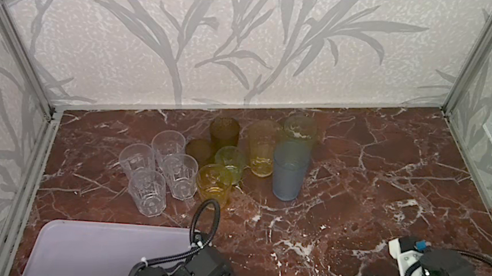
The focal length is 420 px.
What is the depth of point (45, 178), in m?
1.087
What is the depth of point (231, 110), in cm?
124.2
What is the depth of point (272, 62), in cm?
117.2
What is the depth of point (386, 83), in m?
1.235
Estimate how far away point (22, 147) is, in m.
1.163
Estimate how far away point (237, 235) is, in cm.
98.1
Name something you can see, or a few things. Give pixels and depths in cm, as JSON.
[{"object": "tall green glass", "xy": [302, 125], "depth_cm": 122.6}, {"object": "green short glass", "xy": [231, 160], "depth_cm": 106.3}, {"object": "tall blue frosted glass", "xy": [290, 167], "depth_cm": 100.0}, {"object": "tall yellow glass", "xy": [262, 144], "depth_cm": 101.4}]
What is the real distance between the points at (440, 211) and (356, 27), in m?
0.504
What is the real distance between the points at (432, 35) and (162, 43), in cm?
71.1
